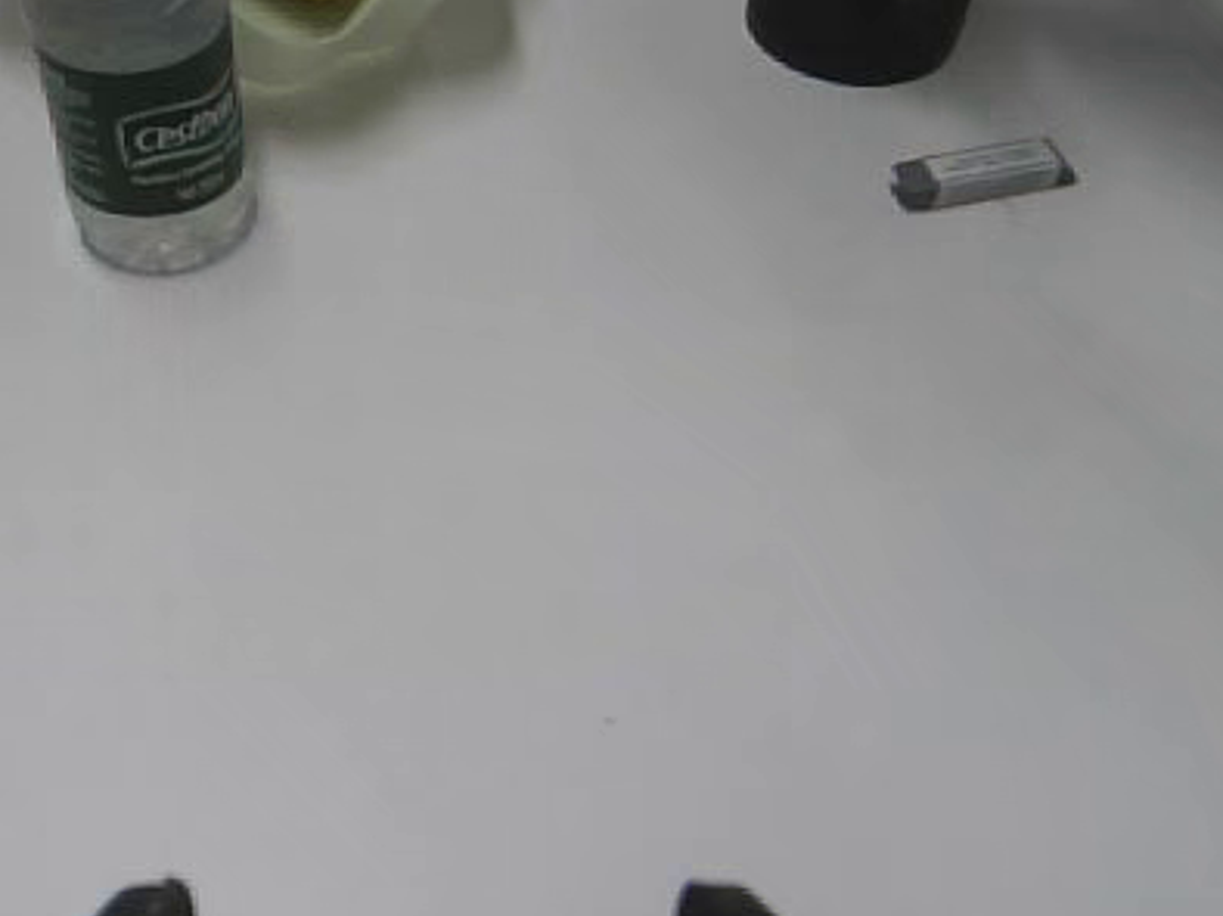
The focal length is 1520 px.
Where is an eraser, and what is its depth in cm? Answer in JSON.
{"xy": [979, 178], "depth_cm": 50.6}
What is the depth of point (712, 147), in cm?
53.1
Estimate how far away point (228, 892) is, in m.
0.365
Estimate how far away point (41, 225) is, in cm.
50.6
